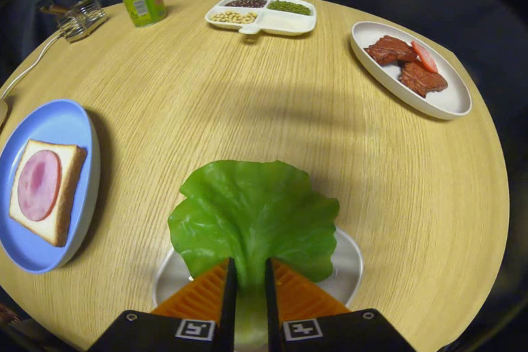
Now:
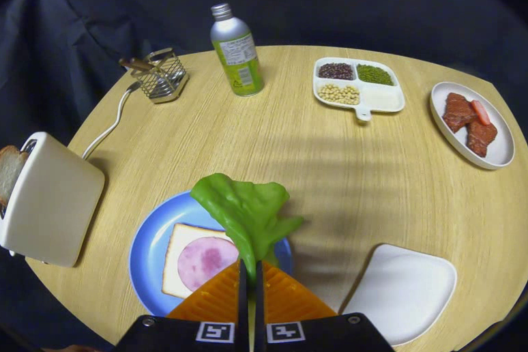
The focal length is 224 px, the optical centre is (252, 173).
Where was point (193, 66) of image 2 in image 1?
[114, 11]
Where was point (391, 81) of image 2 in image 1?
[307, 13]
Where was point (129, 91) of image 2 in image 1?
[58, 36]
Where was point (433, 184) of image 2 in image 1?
[331, 111]
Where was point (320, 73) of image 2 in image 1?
[226, 4]
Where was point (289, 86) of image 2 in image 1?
[189, 16]
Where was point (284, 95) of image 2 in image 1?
[178, 23]
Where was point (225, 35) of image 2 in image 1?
out of view
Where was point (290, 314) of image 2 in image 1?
on the gripper
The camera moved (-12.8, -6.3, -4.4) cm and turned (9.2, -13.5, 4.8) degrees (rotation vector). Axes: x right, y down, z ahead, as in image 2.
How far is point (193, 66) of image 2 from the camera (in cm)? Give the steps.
Match in image 1: (114, 11)
Lens distortion: too large to triangulate
Estimated depth ≈ 51.8 cm
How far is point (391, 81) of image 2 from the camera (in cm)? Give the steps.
Match in image 1: (307, 13)
Lens distortion: too large to triangulate
Estimated depth ≈ 32.4 cm
